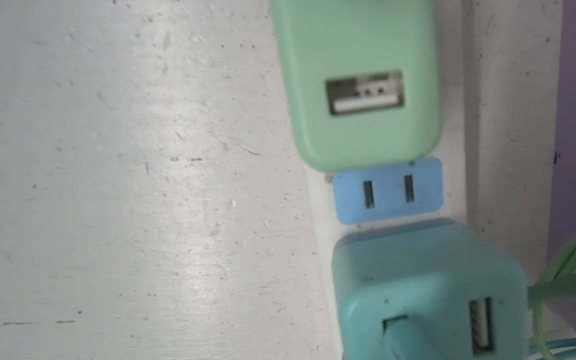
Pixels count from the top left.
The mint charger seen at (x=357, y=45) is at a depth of 2.8 in.
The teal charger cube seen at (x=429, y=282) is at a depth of 3.0 in.
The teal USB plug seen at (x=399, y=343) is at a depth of 2.7 in.
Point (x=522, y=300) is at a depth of 2.7 in.
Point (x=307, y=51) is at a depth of 2.8 in.
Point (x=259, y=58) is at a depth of 5.3 in.
